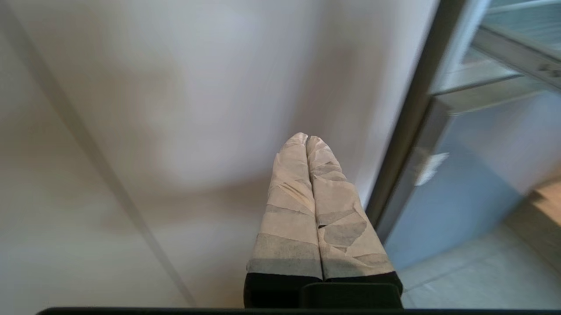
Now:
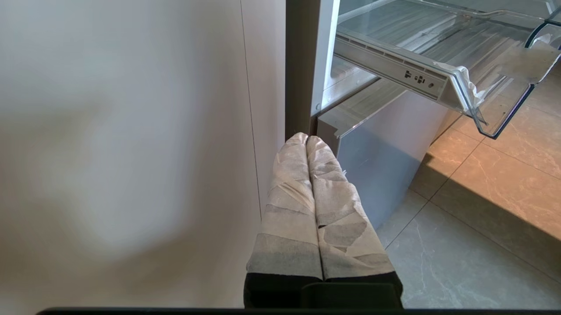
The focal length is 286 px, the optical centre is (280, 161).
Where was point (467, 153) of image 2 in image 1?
hidden
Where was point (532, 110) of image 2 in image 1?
out of view
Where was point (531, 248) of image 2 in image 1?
out of view
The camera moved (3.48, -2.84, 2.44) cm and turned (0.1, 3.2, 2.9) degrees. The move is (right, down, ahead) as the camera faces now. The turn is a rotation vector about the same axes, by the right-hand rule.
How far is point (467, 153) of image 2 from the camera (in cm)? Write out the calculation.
Same point in image 1: hidden, so can't triangulate
Depth by eye ~ 147.3 cm
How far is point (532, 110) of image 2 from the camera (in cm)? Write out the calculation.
Same point in image 1: out of view, so can't triangulate
Depth by eye ~ 172.3 cm
